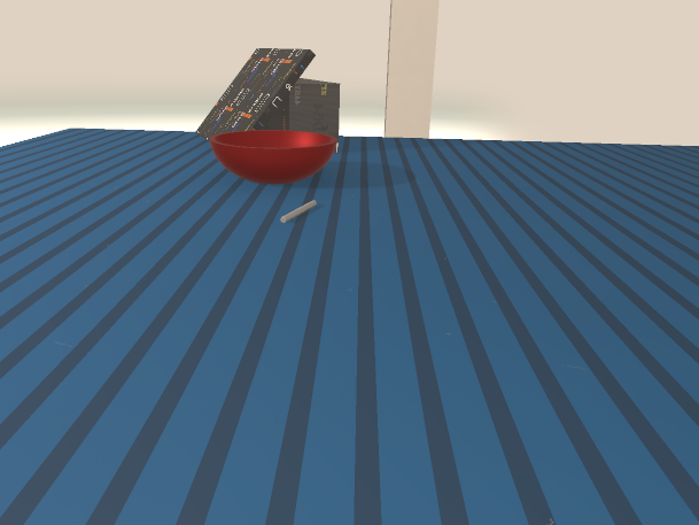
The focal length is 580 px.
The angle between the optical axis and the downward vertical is 70 deg.
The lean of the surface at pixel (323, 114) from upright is 0 deg.
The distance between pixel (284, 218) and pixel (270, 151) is 2.8 in.
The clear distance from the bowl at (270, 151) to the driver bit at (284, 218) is 1.6 in.
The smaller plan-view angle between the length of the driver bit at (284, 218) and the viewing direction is 20 deg.
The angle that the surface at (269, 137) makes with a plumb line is 17 deg.
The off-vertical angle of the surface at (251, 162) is 27 deg.
